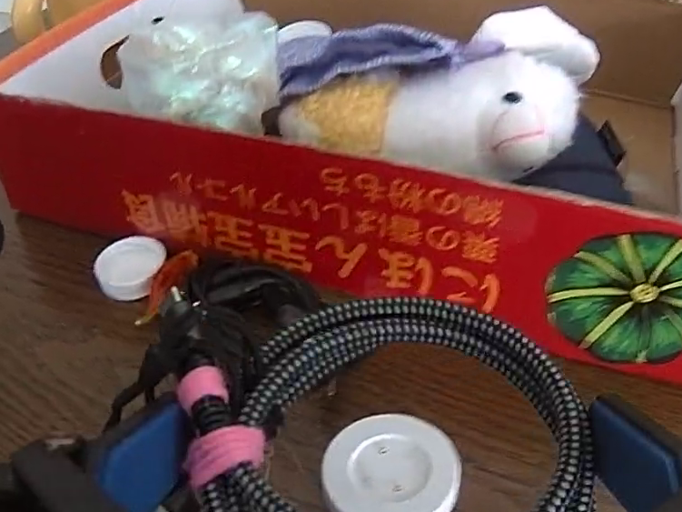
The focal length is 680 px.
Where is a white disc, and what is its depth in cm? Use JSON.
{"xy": [393, 480], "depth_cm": 18.7}
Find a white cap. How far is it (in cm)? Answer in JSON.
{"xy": [130, 269], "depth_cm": 25.6}
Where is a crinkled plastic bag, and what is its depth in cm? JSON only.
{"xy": [210, 68], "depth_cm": 22.8}
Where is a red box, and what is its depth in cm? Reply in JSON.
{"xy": [391, 223], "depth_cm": 21.9}
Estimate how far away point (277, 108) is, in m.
0.269
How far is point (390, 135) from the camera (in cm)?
25.4
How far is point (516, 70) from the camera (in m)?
0.249
